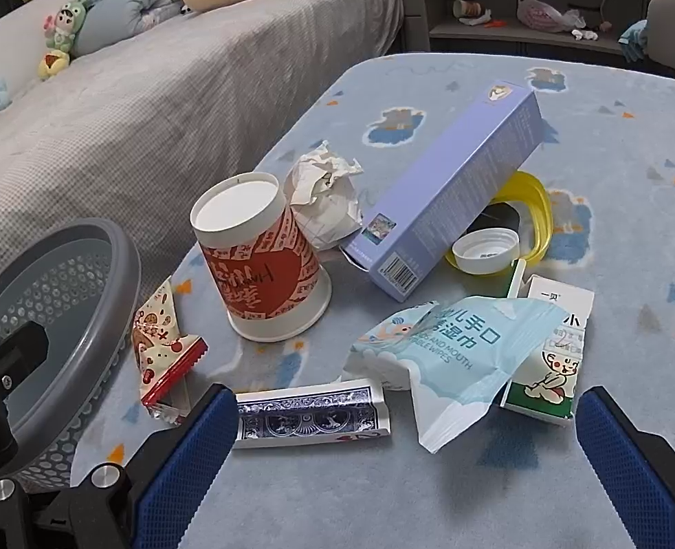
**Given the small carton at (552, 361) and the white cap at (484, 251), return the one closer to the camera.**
small carton

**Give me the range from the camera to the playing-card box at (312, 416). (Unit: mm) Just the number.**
199

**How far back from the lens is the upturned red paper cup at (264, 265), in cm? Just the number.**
22

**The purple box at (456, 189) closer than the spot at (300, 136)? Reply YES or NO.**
YES.

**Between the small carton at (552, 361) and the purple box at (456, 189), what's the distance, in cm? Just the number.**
11

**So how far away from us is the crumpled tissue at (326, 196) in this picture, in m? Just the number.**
0.23

